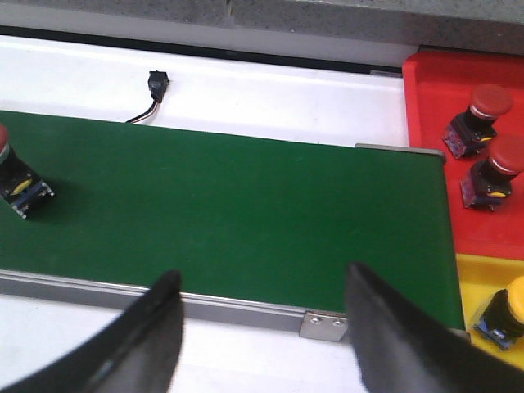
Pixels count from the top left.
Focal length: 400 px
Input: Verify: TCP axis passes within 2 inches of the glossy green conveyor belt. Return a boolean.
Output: false
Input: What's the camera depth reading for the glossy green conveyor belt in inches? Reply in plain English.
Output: The camera is separated from the glossy green conveyor belt by 12.5 inches.
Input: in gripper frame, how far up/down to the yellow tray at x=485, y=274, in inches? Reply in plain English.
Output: In the gripper frame, the vertical correction needed to align with the yellow tray at x=485, y=274 is 4.8 inches down.
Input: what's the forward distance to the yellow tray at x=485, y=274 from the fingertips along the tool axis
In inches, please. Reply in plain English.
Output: Depth-wise, along the approach, the yellow tray lies in front of the fingers by 8.1 inches.
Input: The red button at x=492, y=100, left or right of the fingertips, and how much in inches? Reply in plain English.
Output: The left-right offset of the red button at x=492, y=100 with respect to the end effector is 8.2 inches right.
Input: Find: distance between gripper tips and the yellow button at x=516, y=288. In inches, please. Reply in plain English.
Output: Distance from the claw tips to the yellow button at x=516, y=288 is estimated at 9.7 inches.
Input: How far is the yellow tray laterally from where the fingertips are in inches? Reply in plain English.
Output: I need to move sideways to line up with the yellow tray, and the move is 7.5 inches right.
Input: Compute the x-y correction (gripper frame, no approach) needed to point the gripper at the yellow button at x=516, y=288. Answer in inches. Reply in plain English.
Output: Aligning the claw with the yellow button at x=516, y=288 in the gripper's own frame takes 6.9 inches right and 3.8 inches down.
